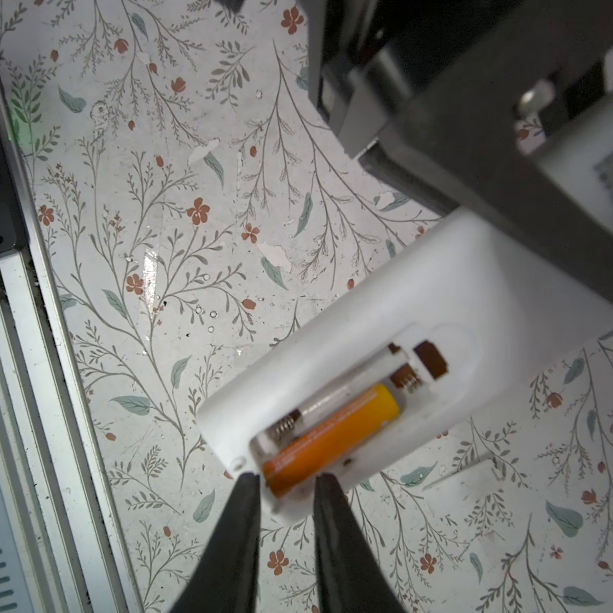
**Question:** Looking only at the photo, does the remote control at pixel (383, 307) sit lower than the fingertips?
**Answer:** Nope.

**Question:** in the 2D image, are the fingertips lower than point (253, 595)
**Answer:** Nope.

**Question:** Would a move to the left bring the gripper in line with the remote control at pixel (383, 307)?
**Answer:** nope

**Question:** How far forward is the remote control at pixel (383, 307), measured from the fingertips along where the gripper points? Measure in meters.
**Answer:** Approx. 0.018 meters.

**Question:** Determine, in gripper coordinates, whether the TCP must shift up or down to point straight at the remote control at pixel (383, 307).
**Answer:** Up.

